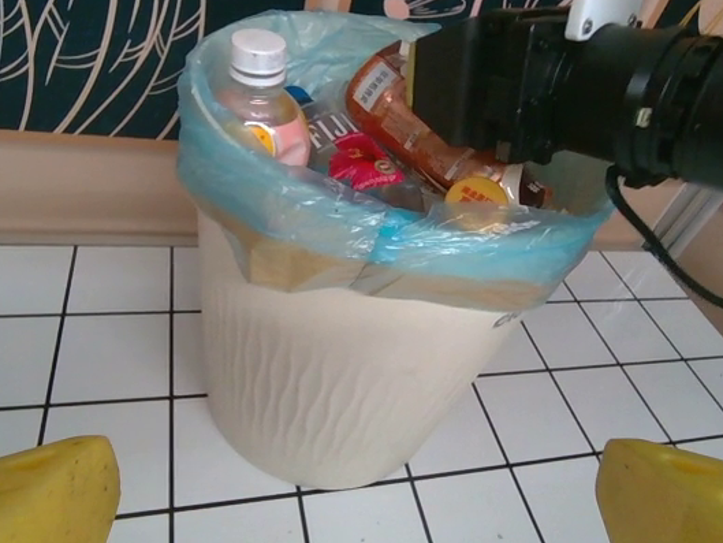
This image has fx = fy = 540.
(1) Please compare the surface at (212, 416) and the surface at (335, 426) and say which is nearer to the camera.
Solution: the surface at (335, 426)
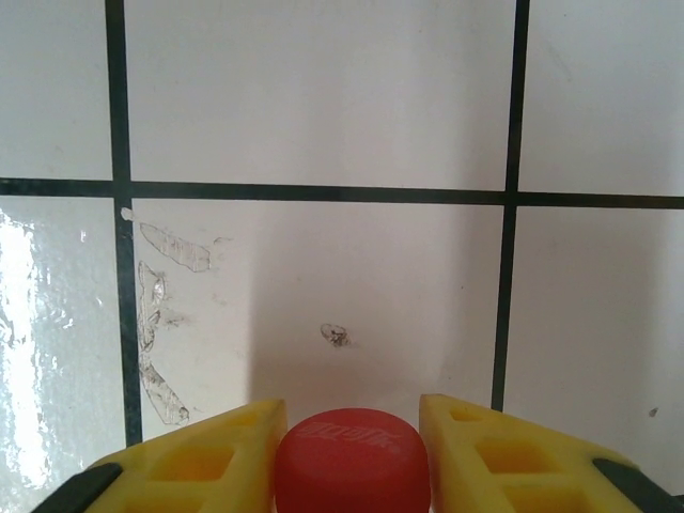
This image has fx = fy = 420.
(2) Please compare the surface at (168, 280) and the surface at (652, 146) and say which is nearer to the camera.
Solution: the surface at (168, 280)
